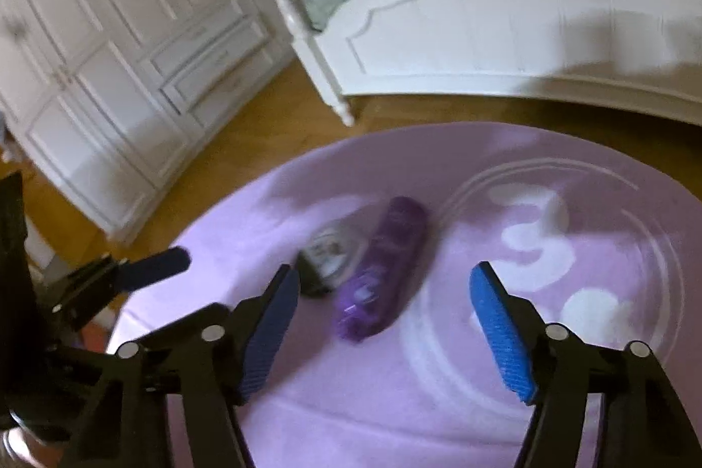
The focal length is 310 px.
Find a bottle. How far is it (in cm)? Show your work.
Pixel: (383, 277)
Edge pixels: (360, 257), (409, 287)
Apparent size = sqrt((409 - 360)^2 + (287 - 257)^2) = 57 px
Physical size ≈ 3.2 cm
Depth = focal length * physical size / apparent size = 310 * 3.2 / 57 = 17.4 cm
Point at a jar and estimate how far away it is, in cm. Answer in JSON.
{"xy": [327, 252], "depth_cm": 18.7}
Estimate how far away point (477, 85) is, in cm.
89.9
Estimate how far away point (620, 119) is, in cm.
81.2
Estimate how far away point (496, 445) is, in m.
0.099
